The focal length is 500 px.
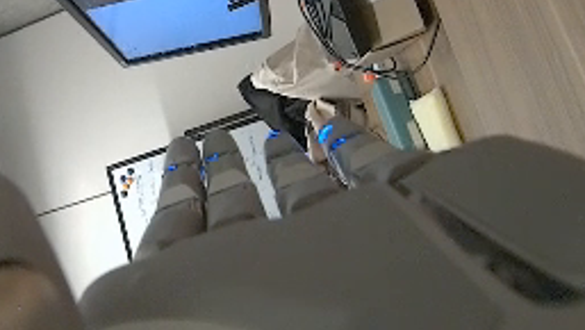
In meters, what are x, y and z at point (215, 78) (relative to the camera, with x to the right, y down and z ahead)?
(-0.350, -0.358, 2.280)

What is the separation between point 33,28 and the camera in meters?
2.251

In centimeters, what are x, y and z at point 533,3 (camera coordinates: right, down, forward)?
(14.4, -9.6, 37.0)

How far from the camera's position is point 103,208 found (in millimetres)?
2224

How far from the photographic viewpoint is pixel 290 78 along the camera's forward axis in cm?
128.4

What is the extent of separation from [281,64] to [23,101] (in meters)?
1.596

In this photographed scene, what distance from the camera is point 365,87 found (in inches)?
46.84

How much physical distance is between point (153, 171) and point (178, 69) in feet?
1.720

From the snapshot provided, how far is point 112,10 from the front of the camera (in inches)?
34.29

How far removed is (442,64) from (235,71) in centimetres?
167.4

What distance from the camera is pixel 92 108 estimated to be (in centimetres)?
225.1

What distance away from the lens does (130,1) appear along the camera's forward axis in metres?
0.855

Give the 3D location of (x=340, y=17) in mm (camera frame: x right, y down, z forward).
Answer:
(55, -174, 673)

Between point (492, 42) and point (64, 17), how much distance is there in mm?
2280

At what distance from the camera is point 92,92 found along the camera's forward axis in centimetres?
225.3

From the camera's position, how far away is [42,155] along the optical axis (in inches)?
88.02
